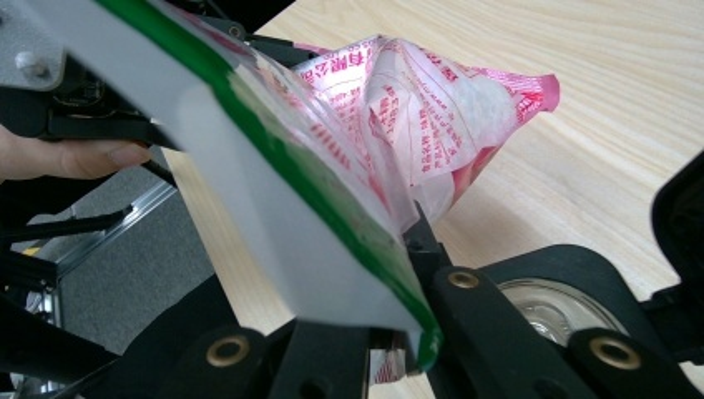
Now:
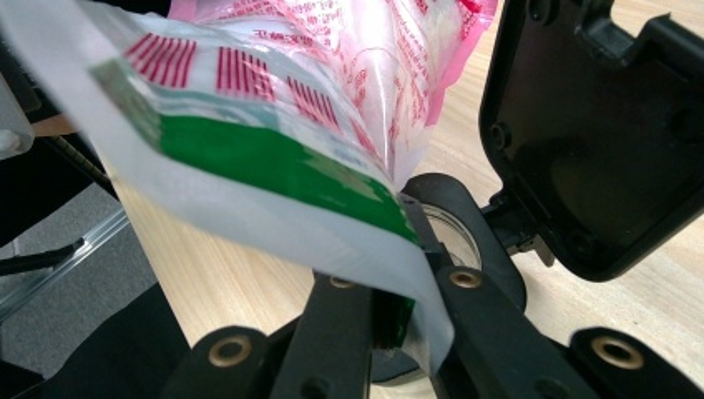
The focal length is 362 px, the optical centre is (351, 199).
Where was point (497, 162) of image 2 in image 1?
[674, 254]
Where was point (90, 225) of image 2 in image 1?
[139, 192]
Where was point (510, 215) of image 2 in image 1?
[681, 316]
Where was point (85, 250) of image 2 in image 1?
[134, 216]
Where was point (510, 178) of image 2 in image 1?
[691, 277]
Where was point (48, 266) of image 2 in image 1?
[101, 230]
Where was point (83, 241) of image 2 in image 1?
[132, 208]
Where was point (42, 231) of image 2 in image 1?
[95, 196]
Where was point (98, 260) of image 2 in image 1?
[146, 227]
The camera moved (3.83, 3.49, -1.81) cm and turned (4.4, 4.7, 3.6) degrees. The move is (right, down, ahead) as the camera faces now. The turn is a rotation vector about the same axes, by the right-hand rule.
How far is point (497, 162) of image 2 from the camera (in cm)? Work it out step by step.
In image 1: (674, 254)
Lens distortion: small
With the camera's turn undone = (674, 254) rotated by (-4.4, -4.7, -3.6) degrees = (631, 260)
Parallax in x = 631 - 497 = 134 px
Pixels from centre = 631 - 351 = 280 px
Depth = (focal length · move right - pixels from centre · move ahead) / parallax = (362 · 3.83 - 280 · (-1.81)) / 134 = (1386.46 - (-506.8)) / 134 = 1893.26 / 134 = 14.1 cm
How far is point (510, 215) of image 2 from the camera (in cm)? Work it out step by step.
In image 1: (681, 316)
Lens distortion: small
With the camera's turn undone = (681, 316) rotated by (-4.4, -4.7, -3.6) degrees = (645, 319)
Parallax in x = 645 - 510 = 135 px
Pixels from centre = 645 - 351 = 294 px
Depth = (focal length · move right - pixels from centre · move ahead) / parallax = (362 · 3.83 - 294 · (-1.81)) / 135 = (1386.46 - (-532.14)) / 135 = 1918.6 / 135 = 14.2 cm
